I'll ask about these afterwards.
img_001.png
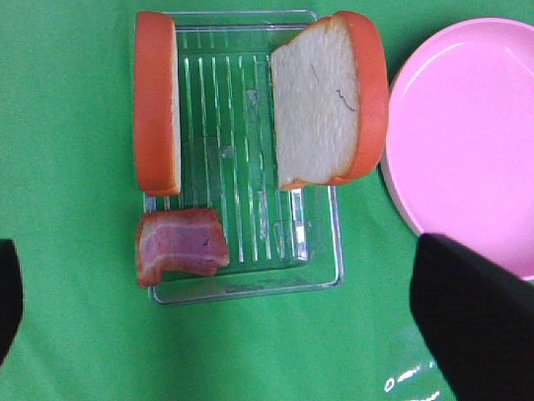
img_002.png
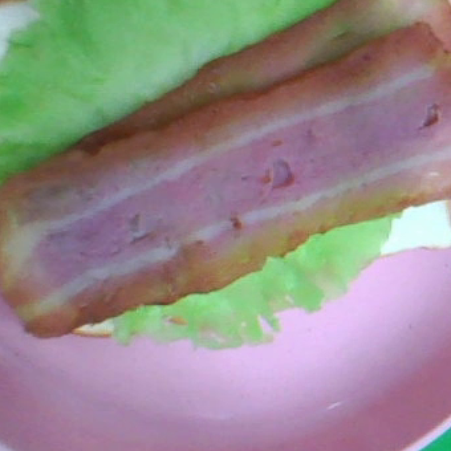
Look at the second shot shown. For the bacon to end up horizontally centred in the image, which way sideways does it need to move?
right
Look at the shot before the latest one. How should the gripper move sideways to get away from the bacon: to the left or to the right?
right
